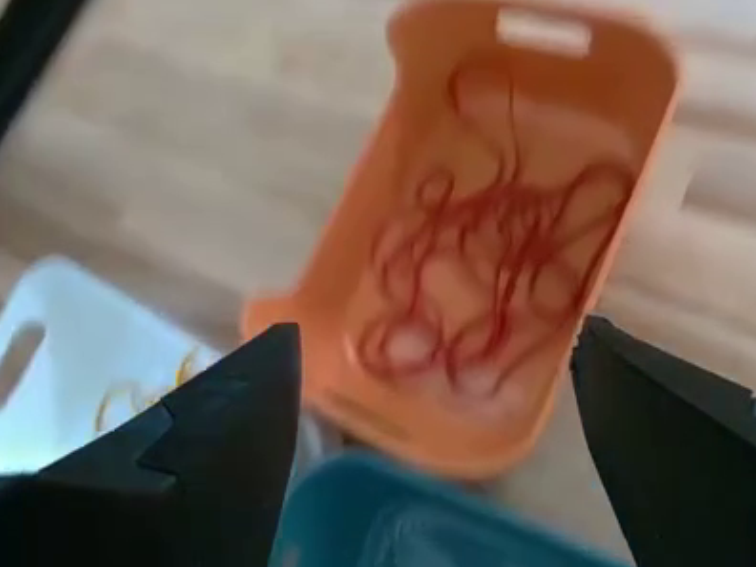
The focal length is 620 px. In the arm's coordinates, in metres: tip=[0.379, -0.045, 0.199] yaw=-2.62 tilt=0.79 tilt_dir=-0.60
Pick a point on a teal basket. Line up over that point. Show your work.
Teal basket: at (380, 525)
Spot straight below the gripper: (593, 417)
Offset right in the picture ~ -0.103 m
Offset up in the picture ~ -0.050 m
Picture right, in the arm's axes = (cos(yaw), sin(yaw)) = (cos(-2.62), sin(-2.62)) = (-0.867, -0.498)
Picture up, in the arm's axes = (-sin(yaw), cos(yaw)) = (0.498, -0.867)
Move = offset right * picture right + offset up * picture up = -0.103 * (-0.867, -0.498) + (-0.050) * (0.498, -0.867) = (0.064, 0.095) m
Goal = tip + move = (0.379, -0.045) + (0.064, 0.095) = (0.443, 0.050) m
Distance to move = sqrt(0.064**2 + 0.095**2) = 0.115 m
Lined up to begin with (within 0.02 m)? 0.115 >= 0.02, so no
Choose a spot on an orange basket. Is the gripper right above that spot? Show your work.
Orange basket: at (440, 300)
Spot straight below the gripper: (593, 417)
Offset right in the picture ~ -0.073 m
Offset up in the picture ~ 0.062 m
Picture right, in the arm's axes = (cos(yaw), sin(yaw)) = (cos(-2.62), sin(-2.62)) = (-0.867, -0.498)
Picture up, in the arm's axes = (-sin(yaw), cos(yaw)) = (0.498, -0.867)
Move = offset right * picture right + offset up * picture up = -0.073 * (-0.867, -0.498) + 0.062 * (0.498, -0.867) = (0.094, -0.017) m
Goal = tip + move = (0.379, -0.045) + (0.094, -0.017) = (0.473, -0.062) m
Distance to move = sqrt(0.094**2 + (-0.017)**2) = 0.096 m
Lined up (within 0.02 m)? 0.096 >= 0.02, so no
